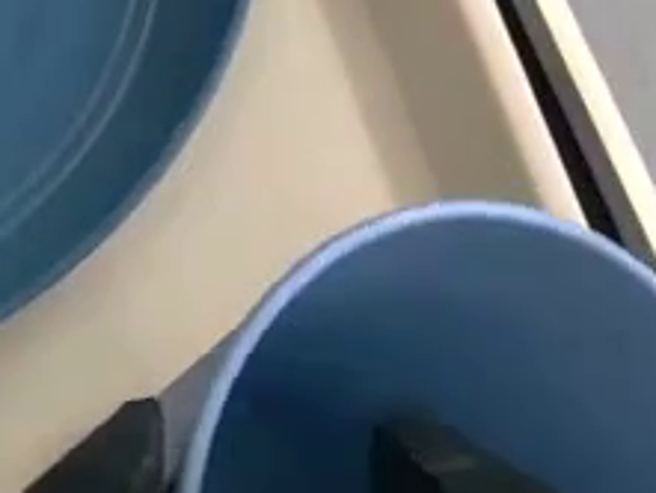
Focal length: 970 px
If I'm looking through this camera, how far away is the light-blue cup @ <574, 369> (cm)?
About 12.8 centimetres
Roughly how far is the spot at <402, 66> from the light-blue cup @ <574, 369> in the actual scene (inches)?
About 4.9 inches
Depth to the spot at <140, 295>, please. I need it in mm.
About 214 millimetres
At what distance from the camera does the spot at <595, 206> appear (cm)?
About 23.6 centimetres
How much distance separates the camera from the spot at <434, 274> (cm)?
About 12.7 centimetres
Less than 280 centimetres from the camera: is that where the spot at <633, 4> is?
Yes
